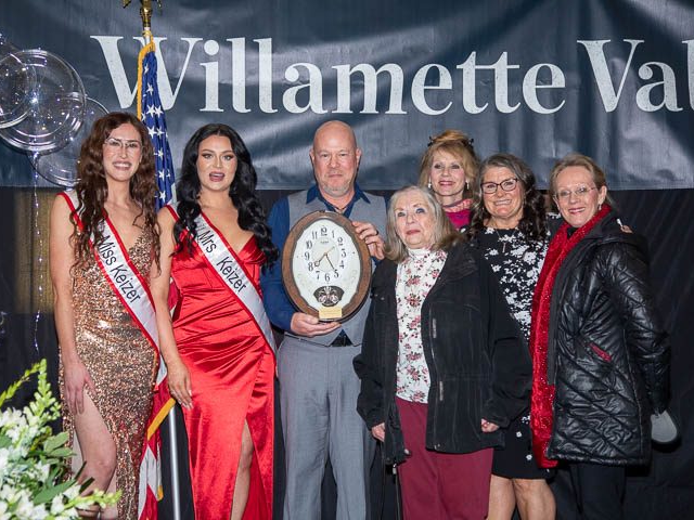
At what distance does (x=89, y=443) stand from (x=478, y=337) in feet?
4.42

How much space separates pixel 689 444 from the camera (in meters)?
3.87

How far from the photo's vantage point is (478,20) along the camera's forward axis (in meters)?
3.67

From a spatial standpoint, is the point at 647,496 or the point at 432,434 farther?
the point at 647,496

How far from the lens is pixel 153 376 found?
282 cm

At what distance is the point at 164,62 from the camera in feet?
11.5

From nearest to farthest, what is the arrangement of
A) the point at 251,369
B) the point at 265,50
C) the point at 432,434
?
1. the point at 432,434
2. the point at 251,369
3. the point at 265,50

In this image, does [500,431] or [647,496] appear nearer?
[500,431]

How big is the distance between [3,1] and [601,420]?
2895 millimetres

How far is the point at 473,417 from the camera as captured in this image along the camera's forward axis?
2.54 m

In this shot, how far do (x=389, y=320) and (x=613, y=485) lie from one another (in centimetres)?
91

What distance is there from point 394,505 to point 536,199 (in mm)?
1630

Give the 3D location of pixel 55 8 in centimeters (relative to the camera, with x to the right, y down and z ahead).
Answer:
(-126, -109, 341)

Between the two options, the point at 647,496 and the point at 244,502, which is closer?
the point at 244,502

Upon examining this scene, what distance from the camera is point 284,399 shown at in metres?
2.92

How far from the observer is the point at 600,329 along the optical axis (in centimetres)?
258

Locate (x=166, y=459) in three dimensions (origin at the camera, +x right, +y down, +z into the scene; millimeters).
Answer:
(-830, 920, 3638)

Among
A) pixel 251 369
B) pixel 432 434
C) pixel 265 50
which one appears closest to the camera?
pixel 432 434

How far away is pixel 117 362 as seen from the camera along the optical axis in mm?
2713

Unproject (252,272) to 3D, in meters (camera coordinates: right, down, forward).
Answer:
(-0.36, 0.05, 3.01)

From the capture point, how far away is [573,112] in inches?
147

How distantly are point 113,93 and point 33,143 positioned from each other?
0.49 meters

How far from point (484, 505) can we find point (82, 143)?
6.54 feet
